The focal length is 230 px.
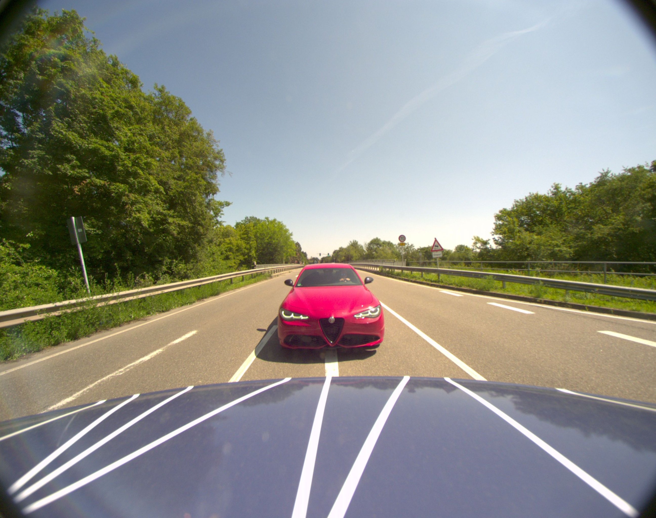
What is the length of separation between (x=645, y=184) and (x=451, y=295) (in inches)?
751

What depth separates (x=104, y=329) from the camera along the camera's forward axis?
5.52 metres

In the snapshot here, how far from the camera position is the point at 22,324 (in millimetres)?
4306

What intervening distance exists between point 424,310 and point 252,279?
45.6 feet

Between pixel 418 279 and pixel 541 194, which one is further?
pixel 541 194

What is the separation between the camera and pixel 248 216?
76.1 meters

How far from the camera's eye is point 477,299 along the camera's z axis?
8810 mm

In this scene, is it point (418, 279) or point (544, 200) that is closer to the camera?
point (418, 279)

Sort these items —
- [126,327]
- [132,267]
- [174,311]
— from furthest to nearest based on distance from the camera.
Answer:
1. [132,267]
2. [174,311]
3. [126,327]

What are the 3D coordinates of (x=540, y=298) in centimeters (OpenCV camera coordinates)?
(687, 121, 749)

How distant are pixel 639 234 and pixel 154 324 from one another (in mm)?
26612

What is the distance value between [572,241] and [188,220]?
108ft

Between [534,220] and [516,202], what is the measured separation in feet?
9.54

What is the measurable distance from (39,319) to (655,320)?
13124 mm

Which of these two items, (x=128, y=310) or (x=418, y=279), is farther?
(x=418, y=279)

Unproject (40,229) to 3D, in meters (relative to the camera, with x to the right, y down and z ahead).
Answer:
(-9.38, -1.04, 7.47)

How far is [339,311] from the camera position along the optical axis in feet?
12.3

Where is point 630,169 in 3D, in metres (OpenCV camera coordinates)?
(24.99, -7.61, 19.14)

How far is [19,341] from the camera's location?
4.29 m

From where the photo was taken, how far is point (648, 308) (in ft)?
19.4

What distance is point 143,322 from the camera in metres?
6.66

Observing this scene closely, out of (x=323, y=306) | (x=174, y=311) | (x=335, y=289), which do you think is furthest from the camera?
(x=174, y=311)

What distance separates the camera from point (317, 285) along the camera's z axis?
6090mm
